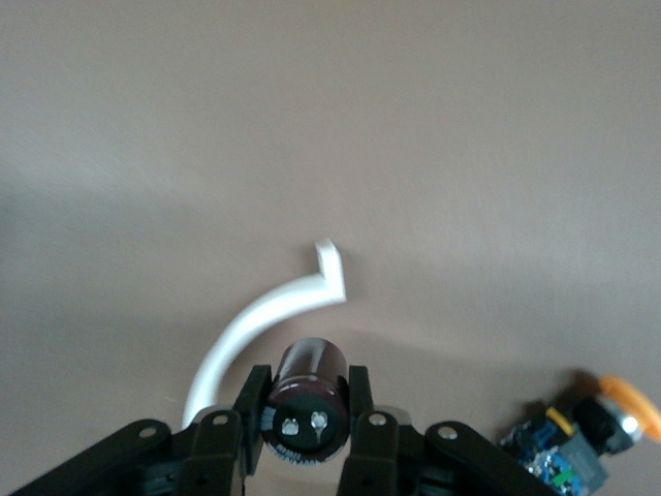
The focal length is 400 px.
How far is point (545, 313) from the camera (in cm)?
23.1
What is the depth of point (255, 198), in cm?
21.5
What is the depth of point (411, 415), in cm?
22.7
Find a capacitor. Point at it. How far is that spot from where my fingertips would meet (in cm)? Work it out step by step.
Where the fingertips would meet: pixel (308, 403), depth ≈ 16.4 cm
Capacitor: pixel (306, 410), depth ≈ 12.8 cm
Ahead = object depth - fingertip depth = 12.8 - 16.4 = -3.6 cm
Right of the fingertips ≈ 0.2 cm
Down from the fingertips ≈ -1.2 cm
Straight-line distance = √(ahead² + right² + down²) = √((-3.6)² + 0.2² + (-1.2)²) = 3.8 cm
